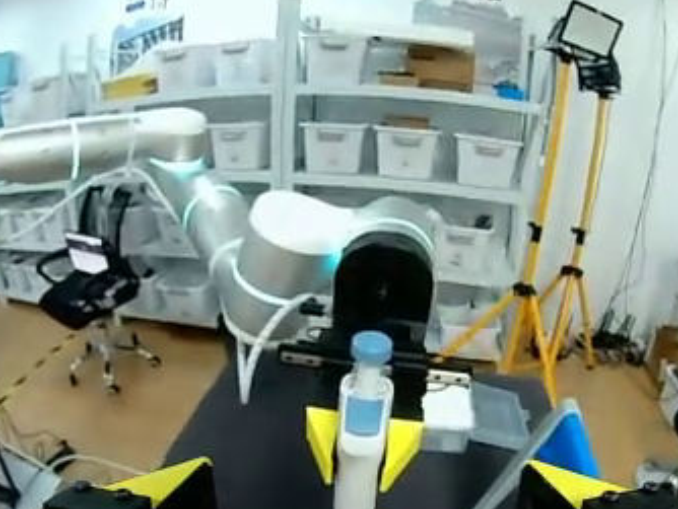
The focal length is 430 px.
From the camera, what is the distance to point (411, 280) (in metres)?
0.275

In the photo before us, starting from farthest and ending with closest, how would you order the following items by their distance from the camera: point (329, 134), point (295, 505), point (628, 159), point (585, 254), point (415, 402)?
point (585, 254) → point (628, 159) → point (329, 134) → point (295, 505) → point (415, 402)

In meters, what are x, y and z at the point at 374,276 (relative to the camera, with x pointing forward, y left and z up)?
(0.278, -0.023, -0.014)

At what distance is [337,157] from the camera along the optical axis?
192.2cm

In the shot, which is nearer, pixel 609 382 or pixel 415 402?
pixel 415 402

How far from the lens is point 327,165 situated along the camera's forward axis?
1947mm

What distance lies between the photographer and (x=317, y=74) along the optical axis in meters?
1.817

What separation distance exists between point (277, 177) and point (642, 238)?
2.154 meters

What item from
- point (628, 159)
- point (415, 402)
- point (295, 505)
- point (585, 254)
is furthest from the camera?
point (585, 254)

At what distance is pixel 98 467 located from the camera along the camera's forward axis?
1.412m

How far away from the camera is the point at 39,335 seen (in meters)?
2.345

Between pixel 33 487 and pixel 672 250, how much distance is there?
339.1 centimetres

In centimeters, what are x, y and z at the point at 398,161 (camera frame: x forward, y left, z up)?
(187.8, -26.1, 42.2)

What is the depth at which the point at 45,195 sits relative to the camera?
2588 millimetres

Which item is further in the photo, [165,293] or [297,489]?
[165,293]

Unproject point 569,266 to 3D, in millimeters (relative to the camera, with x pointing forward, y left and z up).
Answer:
(1905, -1133, -32)

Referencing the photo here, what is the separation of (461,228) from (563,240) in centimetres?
82.2

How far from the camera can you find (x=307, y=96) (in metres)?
2.087

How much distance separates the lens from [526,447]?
0.399m

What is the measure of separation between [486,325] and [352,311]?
6.426 feet

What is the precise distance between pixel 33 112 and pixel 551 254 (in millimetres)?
3300

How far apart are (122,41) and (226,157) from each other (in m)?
1.430

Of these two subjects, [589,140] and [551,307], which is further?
[551,307]
